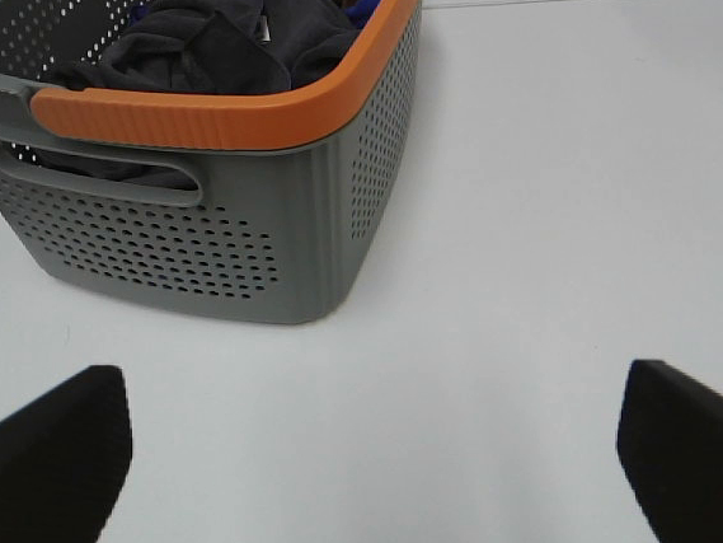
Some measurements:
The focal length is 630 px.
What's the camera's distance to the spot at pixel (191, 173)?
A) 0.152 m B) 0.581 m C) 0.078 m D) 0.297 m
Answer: D
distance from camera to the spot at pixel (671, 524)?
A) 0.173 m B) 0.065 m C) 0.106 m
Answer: C
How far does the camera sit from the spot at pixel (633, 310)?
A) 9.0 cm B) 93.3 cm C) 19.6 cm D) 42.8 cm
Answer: D
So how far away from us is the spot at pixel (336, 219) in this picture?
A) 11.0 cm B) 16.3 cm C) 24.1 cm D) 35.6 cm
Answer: D
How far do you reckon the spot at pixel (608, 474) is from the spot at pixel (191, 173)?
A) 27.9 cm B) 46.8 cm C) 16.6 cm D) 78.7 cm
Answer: A
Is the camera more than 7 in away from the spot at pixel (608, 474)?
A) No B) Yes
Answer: B
